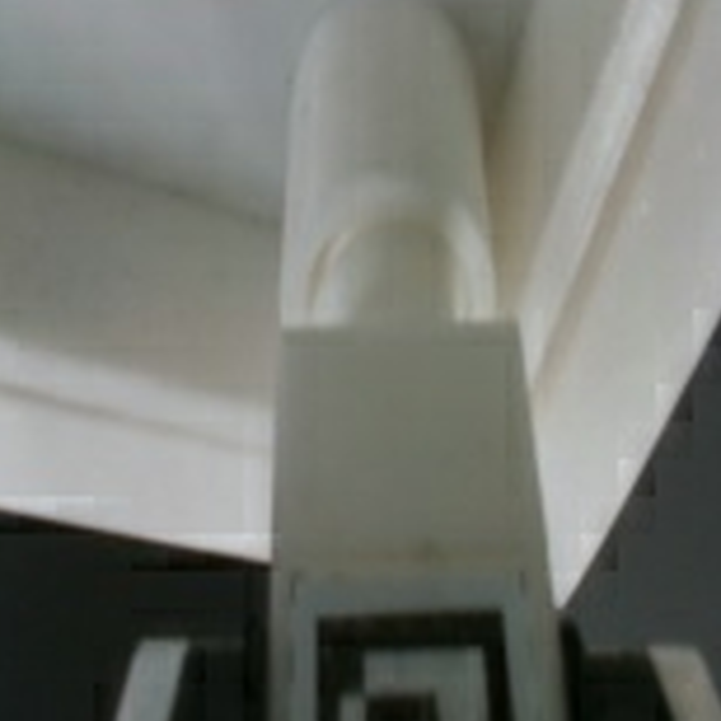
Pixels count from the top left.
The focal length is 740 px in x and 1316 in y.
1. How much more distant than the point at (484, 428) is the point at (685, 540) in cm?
11.6
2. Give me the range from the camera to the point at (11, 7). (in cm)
12.1
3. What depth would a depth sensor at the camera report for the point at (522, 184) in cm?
11.5
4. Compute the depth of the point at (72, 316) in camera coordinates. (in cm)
12.5
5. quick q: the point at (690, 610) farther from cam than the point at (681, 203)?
yes
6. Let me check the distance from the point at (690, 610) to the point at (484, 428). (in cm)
15.8
